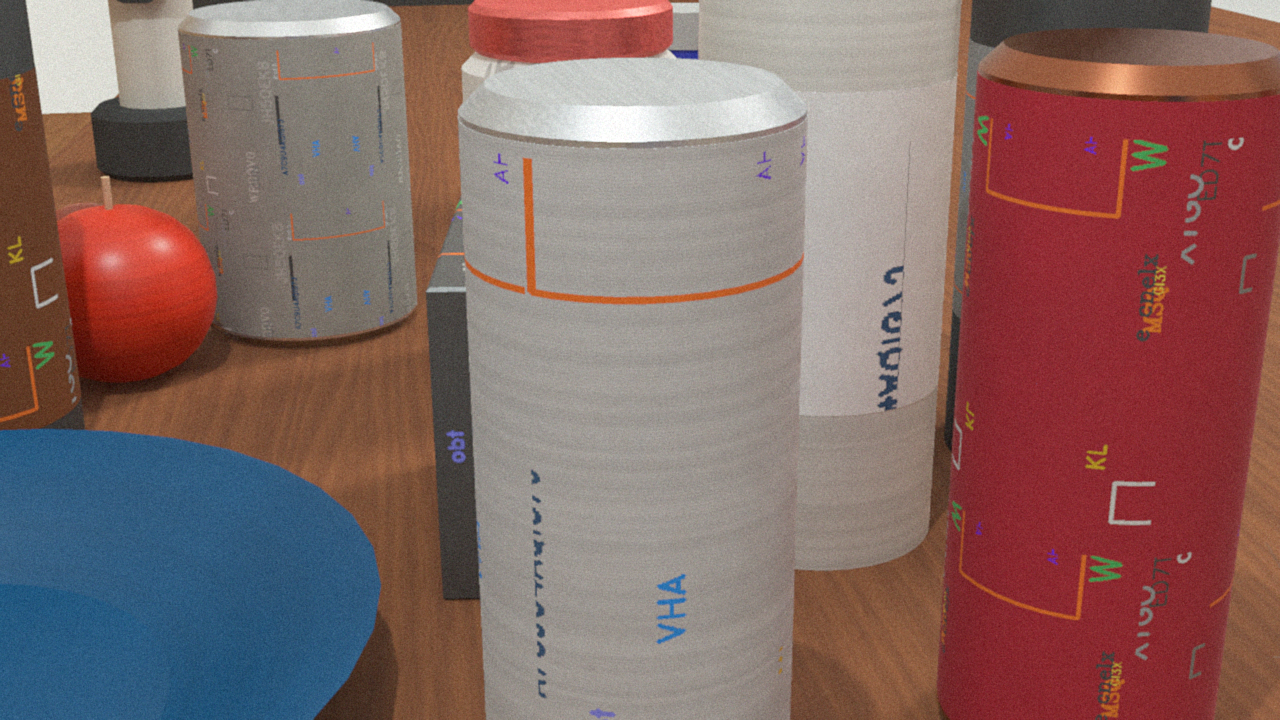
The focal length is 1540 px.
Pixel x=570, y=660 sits 24 centimeters from the camera.
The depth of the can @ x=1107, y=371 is 26 centimeters.
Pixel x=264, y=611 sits 33 centimeters from the camera.
